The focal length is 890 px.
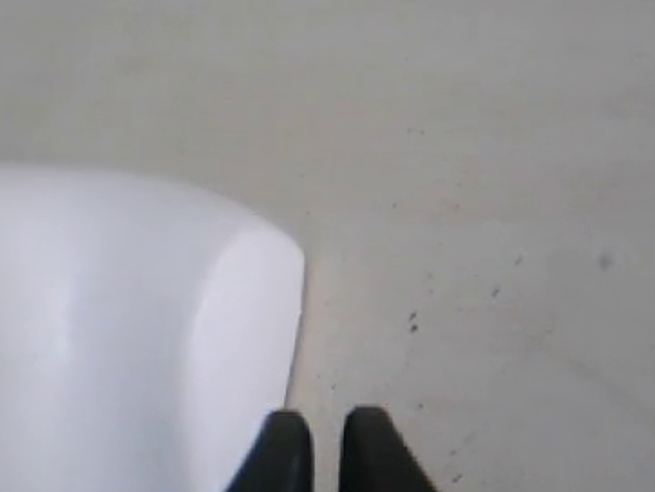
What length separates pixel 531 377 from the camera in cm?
30.1

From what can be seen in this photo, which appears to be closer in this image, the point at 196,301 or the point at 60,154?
the point at 196,301

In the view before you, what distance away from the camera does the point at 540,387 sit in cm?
29.9

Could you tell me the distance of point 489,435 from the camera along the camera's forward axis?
30.5cm

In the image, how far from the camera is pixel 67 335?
0.290 metres

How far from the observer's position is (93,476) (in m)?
0.299

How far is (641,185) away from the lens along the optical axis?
293mm

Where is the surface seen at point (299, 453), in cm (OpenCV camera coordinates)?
(-0.3, 2.3, 10.2)

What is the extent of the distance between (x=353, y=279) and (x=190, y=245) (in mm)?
71

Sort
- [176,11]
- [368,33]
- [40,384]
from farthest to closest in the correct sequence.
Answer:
[176,11] → [368,33] → [40,384]

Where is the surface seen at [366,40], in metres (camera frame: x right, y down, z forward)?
(0.016, -0.084, 0.362)

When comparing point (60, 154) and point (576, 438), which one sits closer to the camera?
point (576, 438)

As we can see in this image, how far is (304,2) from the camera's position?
15.06 inches

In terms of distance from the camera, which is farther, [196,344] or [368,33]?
[368,33]

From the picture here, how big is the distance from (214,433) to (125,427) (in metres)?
0.029

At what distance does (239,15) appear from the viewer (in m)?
0.402

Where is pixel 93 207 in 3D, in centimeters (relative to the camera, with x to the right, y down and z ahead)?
(-8.0, -1.3, 30.6)

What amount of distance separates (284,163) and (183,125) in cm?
6.3

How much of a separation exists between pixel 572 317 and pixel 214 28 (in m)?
0.213

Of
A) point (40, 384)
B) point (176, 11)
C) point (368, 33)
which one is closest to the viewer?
point (40, 384)

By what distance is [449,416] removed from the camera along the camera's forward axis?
0.314 m

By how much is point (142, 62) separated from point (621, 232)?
0.805 feet

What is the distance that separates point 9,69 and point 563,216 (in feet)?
1.053
